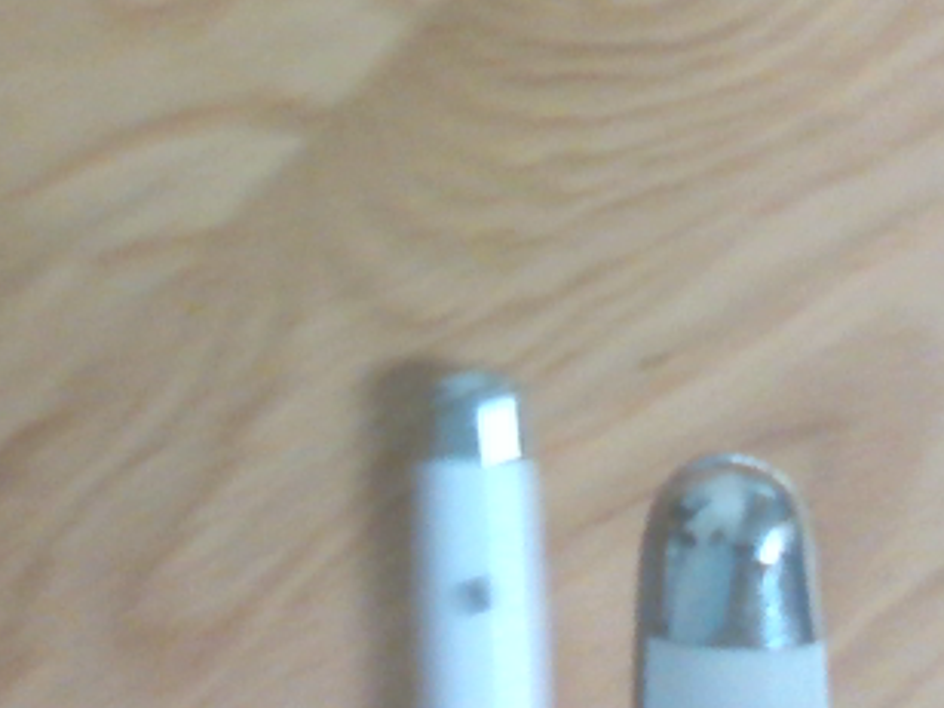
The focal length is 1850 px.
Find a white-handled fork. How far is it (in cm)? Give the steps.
Position in the image: (479, 688)
Endpoints: (415, 653), (549, 650)
Span in the image = sqrt((549 - 415)**2 + (653 - 650)**2) = 134 px
Actual span ~ 1.9 cm
Depth = focal length * actual span / span in the image = 1850 * 1.9 / 134 = 26.2 cm
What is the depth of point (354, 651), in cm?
27.6
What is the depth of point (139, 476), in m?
0.279
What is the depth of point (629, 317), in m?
0.279
